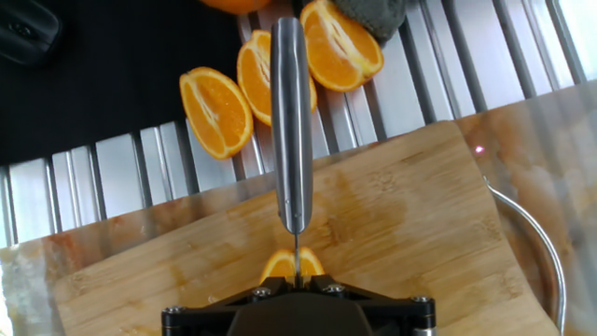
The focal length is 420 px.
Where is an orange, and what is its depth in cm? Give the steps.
Location: (215, 102)
Opposite edges: (195, 68), (237, 151)
Size in the image = sqrt((237 - 195)^2 + (151 - 68)^2) = 93 px
Actual size: about 7.4 cm
Depth = focal length * actual size / size in the image = 420 * 7.4 / 93 = 33.4 cm
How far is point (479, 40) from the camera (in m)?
0.34
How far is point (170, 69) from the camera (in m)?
0.36
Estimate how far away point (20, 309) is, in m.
0.35
